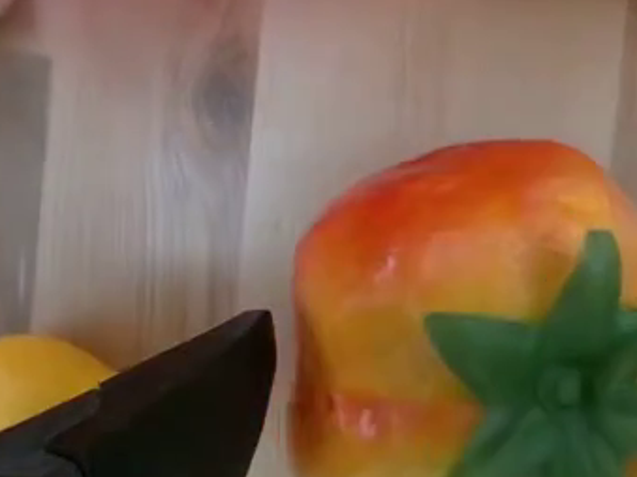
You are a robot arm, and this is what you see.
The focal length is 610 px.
What is the depth value of the orange green-stemmed tomato seen at (485, 342) (inches)? Just the number. -> 3.3
What is the depth value of the spot at pixel (579, 107) (inches)? Just the number. -> 5.4
What is the depth value of the spot at pixel (421, 177) (inches)? Just the number. -> 3.7
What is the depth value of the spot at pixel (23, 175) (inches)? Just the number. -> 5.7
